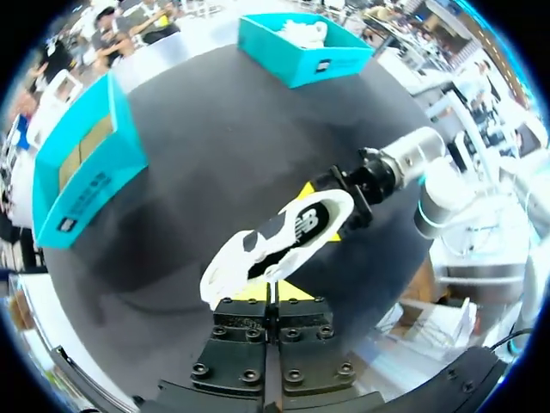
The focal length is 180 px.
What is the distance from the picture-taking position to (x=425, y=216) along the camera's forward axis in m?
0.294

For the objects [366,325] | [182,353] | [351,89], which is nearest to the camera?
[182,353]

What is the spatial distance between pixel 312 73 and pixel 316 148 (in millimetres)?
236

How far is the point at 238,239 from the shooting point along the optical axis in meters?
0.302

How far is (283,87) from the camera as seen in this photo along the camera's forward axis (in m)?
0.421

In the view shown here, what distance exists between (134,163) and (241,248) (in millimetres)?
288

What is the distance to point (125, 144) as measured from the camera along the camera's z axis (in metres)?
0.234

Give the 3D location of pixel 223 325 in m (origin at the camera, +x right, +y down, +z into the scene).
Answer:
(-0.024, 0.055, 0.072)

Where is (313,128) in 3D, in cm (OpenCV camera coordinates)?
(9.7, -20.2, 40.8)

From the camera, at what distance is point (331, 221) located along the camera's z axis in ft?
0.998

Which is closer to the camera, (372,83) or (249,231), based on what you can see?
(249,231)

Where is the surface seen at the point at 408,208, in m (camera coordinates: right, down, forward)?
(0.390, -0.006, 0.421)

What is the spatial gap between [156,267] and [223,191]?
0.688 ft

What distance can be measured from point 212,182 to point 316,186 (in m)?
0.202

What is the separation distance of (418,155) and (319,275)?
0.325m

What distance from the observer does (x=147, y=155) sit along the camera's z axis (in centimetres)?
33.1

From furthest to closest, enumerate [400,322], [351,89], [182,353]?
[400,322] → [351,89] → [182,353]

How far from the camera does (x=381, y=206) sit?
40.3 cm

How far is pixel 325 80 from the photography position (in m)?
0.457

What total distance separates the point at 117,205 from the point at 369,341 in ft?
3.240

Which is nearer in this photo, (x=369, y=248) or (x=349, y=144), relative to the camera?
(x=369, y=248)

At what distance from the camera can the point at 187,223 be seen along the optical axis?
0.326m

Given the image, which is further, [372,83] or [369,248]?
[372,83]
